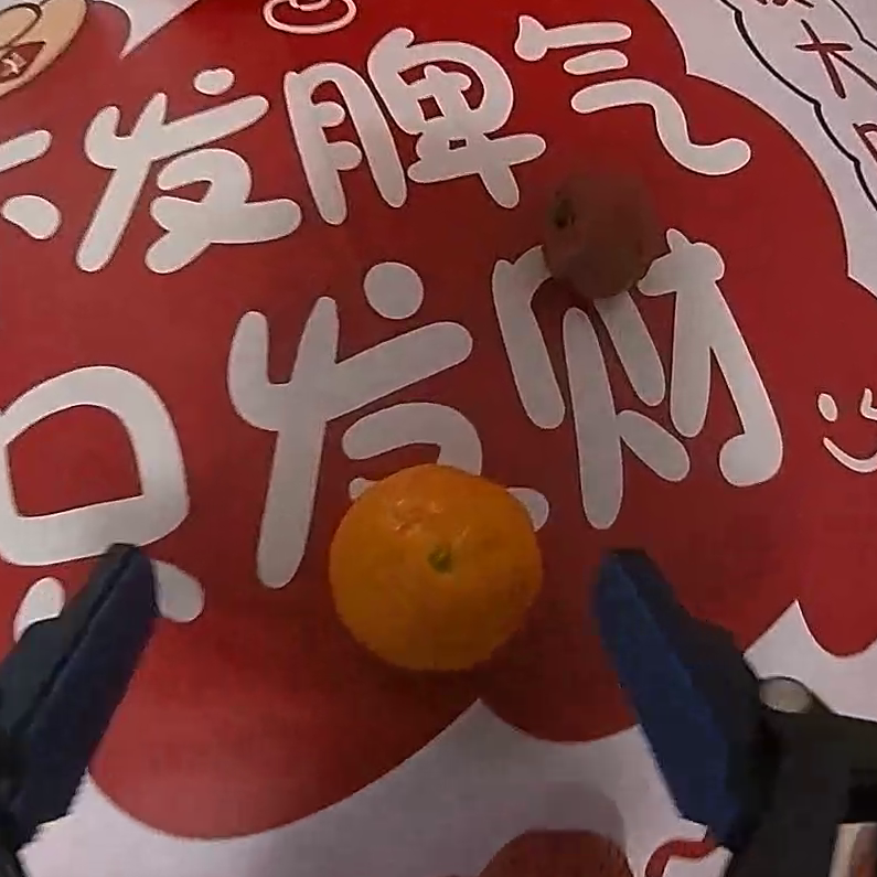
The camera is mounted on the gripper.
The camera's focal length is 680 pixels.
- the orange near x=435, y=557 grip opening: 0.039 metres
